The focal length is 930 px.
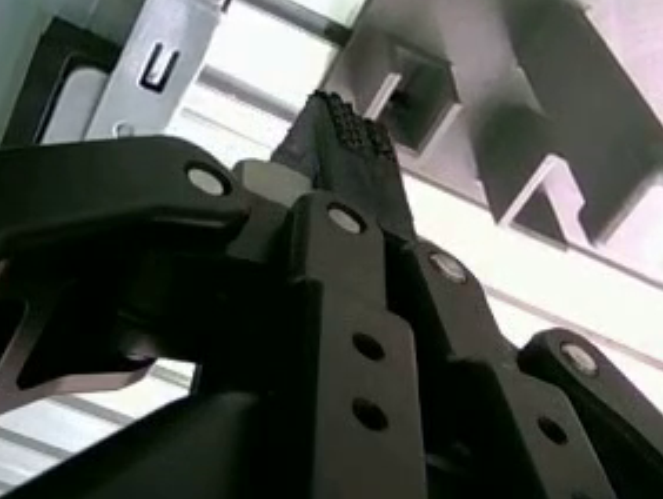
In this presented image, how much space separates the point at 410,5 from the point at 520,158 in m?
0.075

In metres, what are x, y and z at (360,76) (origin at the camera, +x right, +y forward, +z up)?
(0.011, 0.371, 0.069)

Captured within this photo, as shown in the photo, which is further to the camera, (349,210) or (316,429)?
(349,210)

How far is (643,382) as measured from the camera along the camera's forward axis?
0.486 metres

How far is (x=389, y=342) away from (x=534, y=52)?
291 mm

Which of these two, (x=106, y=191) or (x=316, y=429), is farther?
(x=106, y=191)

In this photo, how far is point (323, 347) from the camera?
91mm

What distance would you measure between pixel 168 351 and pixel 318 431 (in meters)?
0.043

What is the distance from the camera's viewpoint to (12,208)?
9.5 centimetres

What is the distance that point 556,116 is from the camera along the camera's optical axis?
0.327m

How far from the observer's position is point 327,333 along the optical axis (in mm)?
94

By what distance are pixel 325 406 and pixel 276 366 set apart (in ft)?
0.058

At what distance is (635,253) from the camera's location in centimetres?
26.0

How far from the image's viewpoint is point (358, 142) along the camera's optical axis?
165 millimetres

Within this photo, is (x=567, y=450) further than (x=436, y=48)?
No

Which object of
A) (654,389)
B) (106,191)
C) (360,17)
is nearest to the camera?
(106,191)

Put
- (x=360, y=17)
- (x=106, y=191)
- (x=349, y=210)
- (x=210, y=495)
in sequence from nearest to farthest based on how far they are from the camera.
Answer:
1. (x=210, y=495)
2. (x=106, y=191)
3. (x=349, y=210)
4. (x=360, y=17)

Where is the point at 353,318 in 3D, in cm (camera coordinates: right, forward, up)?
(0.2, 9.9, -0.7)

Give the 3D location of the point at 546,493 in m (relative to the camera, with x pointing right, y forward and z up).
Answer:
(0.019, 0.086, -0.022)

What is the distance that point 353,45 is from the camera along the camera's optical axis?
1.225 feet

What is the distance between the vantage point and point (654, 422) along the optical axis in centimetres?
11.6

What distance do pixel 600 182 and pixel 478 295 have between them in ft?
0.509

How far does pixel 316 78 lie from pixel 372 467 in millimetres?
320
